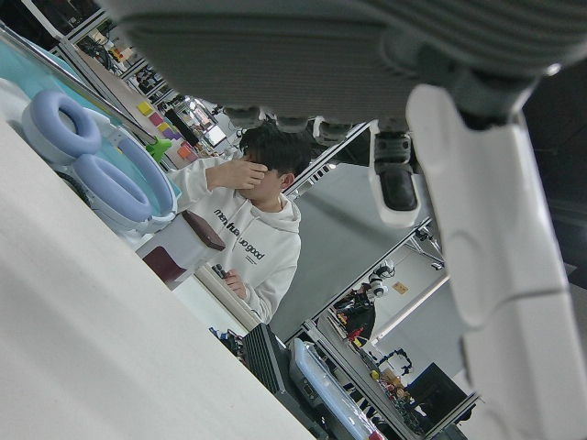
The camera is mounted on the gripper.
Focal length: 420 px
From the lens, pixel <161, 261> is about twenty-one inches away.
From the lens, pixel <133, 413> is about nine inches away.
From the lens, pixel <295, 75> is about three inches away.
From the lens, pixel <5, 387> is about seven inches away.
